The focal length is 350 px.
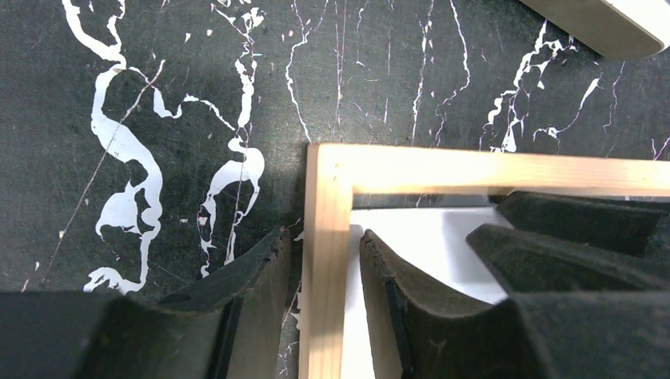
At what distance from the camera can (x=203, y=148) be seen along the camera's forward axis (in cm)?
13.7

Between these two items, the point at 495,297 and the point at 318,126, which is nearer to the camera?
the point at 318,126

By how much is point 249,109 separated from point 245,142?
0.045 feet

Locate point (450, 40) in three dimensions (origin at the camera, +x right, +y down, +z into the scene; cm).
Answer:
(5.3, -6.9, 16.0)

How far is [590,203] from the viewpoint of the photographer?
5.57 inches

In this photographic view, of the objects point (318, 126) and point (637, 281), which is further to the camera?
point (318, 126)

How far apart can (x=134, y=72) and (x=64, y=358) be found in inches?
4.93

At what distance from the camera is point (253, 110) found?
0.462 ft

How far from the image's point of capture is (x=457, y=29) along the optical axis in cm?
16.0

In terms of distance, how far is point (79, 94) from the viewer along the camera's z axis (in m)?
0.124

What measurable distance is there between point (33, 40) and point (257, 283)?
11.9 cm

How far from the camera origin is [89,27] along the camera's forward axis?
0.400 ft

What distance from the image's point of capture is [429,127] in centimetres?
16.3

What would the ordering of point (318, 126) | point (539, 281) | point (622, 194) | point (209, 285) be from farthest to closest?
1. point (622, 194)
2. point (318, 126)
3. point (539, 281)
4. point (209, 285)

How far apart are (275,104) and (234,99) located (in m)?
0.016

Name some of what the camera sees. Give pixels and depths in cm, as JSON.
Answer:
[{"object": "tabletop", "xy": [156, 78], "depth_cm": 13.0}]

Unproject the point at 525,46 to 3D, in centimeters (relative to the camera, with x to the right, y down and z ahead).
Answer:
(9.4, -7.0, 17.1)

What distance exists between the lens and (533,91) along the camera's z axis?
6.92 inches
